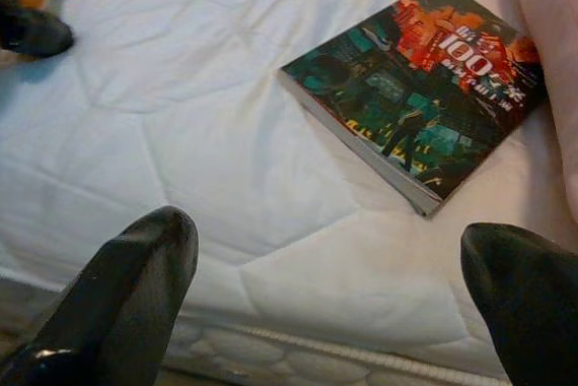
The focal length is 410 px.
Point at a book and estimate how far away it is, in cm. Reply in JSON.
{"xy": [416, 76], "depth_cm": 29.5}
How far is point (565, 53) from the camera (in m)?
0.260
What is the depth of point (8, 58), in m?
0.263
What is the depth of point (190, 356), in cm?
36.4
